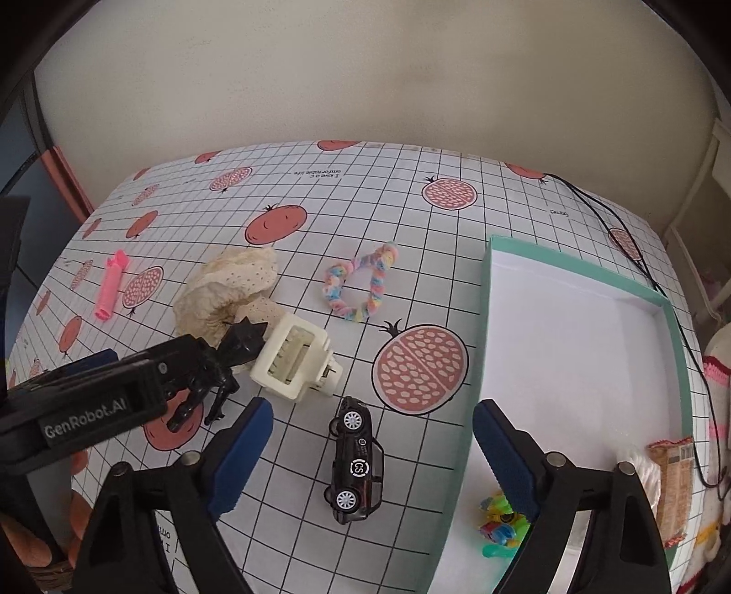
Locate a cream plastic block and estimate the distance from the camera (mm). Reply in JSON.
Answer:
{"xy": [294, 360], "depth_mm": 171}

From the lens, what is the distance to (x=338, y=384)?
187 mm

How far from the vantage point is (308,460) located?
6.31 inches

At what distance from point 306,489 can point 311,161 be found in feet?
1.289

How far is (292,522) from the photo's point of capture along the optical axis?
0.139 m

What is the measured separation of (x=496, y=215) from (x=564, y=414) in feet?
0.698

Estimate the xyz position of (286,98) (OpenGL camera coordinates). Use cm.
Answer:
(-15.0, 40.3, -36.8)

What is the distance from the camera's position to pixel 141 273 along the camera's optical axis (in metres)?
0.266

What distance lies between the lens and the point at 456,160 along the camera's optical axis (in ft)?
1.088

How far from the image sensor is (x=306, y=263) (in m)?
0.245

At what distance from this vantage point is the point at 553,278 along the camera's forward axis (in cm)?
21.4

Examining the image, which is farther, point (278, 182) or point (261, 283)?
point (278, 182)

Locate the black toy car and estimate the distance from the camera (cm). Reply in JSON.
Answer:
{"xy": [356, 462], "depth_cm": 13.2}

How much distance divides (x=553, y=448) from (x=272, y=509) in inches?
7.47

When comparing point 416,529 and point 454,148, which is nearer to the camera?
point 416,529

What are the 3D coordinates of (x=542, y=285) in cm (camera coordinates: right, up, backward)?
(15.1, 3.2, -21.3)

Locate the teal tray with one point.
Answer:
(470, 379)

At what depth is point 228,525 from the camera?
13.5 cm

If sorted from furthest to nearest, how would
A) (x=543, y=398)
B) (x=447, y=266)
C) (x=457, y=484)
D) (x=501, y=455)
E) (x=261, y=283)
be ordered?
1. (x=447, y=266)
2. (x=261, y=283)
3. (x=543, y=398)
4. (x=457, y=484)
5. (x=501, y=455)

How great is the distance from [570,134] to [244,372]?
53.7 cm
